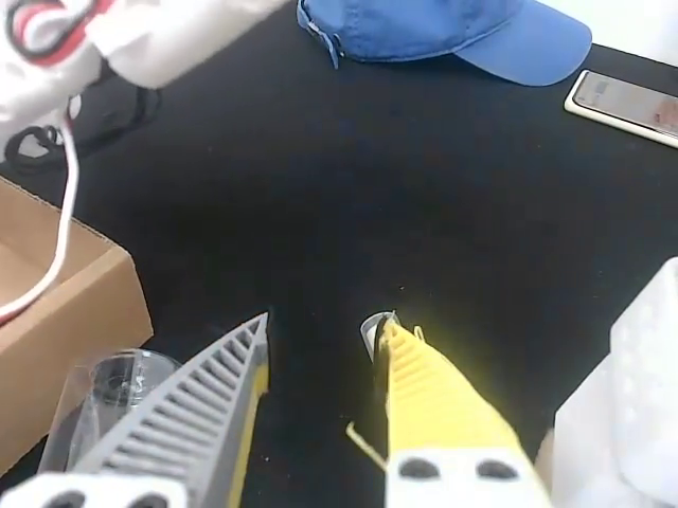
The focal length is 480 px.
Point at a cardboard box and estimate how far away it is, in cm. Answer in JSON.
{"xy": [92, 314], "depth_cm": 18.6}
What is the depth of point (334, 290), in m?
0.254
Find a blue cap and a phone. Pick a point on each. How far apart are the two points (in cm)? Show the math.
Blue cap: pixel (521, 41), depth: about 46.3 cm
Phone: pixel (631, 108), depth: about 40.5 cm
Gap across the image: about 10.6 cm
Depth gap = 46.3 - 40.5 = 5.8 cm
Distance = sqrt(gap across the image^2 + depth gap^2) = sqrt(10.6^2 + 5.8^2) = 12.1 cm
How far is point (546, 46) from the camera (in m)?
0.461
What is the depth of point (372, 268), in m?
0.267
